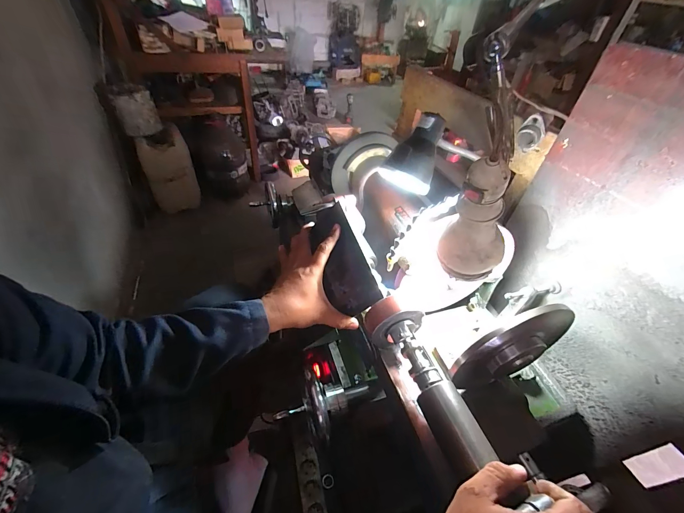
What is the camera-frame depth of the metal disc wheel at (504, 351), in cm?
38.7
